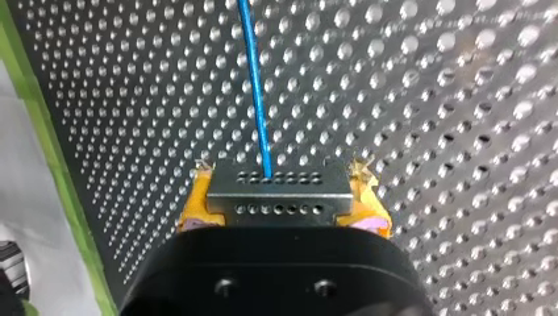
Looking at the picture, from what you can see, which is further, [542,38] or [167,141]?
[167,141]

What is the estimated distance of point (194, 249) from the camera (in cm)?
8.2

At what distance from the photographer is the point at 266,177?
0.123 metres

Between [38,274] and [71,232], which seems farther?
[38,274]

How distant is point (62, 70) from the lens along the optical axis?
402 millimetres

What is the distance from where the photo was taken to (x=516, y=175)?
236 millimetres

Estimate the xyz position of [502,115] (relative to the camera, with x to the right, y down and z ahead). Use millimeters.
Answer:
(128, -27, 226)

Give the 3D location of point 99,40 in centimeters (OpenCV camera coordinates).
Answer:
(-16.2, -11.1, 36.0)

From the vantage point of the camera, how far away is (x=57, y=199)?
52.8 centimetres

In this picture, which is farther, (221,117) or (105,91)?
(105,91)

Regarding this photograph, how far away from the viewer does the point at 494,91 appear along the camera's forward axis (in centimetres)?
22.3

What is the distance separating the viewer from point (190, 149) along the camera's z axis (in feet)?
1.187

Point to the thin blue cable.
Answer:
(254, 79)

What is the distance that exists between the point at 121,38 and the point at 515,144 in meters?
0.313

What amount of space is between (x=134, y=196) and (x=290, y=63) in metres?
0.253

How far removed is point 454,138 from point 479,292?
0.117 m

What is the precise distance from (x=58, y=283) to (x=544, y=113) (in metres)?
0.712

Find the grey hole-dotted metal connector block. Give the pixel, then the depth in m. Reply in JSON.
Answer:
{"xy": [279, 190], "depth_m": 0.117}

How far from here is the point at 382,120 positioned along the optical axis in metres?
0.262
